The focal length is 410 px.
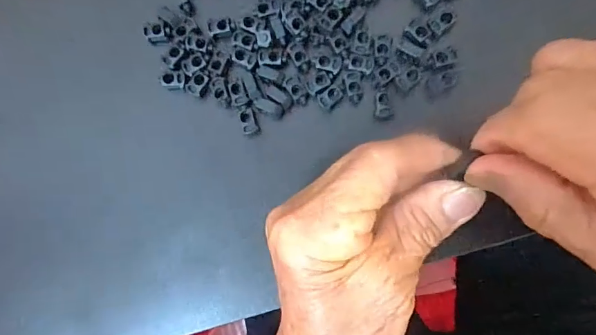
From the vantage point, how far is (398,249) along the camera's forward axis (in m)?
0.156

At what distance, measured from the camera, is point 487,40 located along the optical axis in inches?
8.96

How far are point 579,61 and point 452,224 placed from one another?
0.072m

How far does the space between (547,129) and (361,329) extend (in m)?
0.090

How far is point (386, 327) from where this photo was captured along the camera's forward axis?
149mm

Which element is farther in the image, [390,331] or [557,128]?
[390,331]

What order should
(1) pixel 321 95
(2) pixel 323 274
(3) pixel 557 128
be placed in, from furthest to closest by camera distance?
(1) pixel 321 95 > (2) pixel 323 274 > (3) pixel 557 128

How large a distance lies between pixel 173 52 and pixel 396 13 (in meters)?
0.127

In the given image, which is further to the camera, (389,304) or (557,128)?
(389,304)

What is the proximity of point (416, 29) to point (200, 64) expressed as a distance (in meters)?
0.118

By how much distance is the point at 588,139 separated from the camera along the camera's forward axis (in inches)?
4.54

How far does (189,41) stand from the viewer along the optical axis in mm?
231

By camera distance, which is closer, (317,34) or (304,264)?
(304,264)

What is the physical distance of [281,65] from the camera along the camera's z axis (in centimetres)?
22.4

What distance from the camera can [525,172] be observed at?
13.8 cm

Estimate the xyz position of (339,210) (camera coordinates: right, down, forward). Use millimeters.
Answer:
(14, 15, 144)

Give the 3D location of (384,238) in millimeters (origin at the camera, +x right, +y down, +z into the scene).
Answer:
(33, 27, 158)

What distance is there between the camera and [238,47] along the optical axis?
0.228 meters

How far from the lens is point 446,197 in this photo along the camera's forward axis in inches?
6.43

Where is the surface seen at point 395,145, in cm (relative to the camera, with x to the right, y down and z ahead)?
(3.7, -0.8, 15.9)

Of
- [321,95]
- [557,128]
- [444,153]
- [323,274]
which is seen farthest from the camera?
[321,95]

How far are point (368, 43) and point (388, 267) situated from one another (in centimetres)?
12.4
